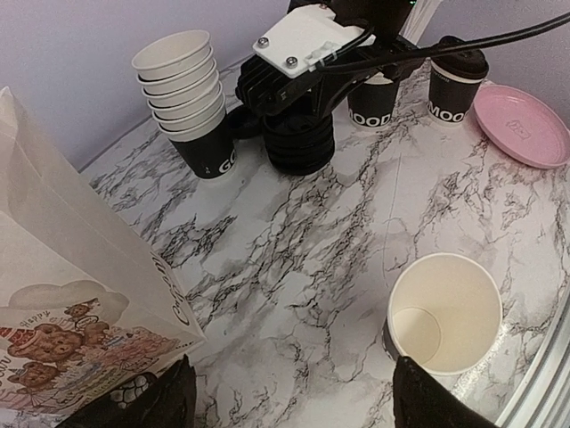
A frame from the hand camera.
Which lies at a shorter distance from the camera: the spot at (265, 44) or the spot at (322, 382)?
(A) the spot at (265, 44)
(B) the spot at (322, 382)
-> (A) the spot at (265, 44)
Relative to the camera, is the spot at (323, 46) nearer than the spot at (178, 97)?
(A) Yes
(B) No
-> (A) Yes
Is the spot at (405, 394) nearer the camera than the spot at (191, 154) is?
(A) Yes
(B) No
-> (A) Yes
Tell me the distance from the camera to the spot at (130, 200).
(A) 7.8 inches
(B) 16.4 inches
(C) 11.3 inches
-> (B) 16.4 inches
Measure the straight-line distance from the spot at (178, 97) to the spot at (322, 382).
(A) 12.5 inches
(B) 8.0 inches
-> (A) 12.5 inches
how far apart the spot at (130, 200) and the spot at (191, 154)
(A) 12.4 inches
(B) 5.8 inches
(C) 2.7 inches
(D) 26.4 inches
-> (B) 5.8 inches
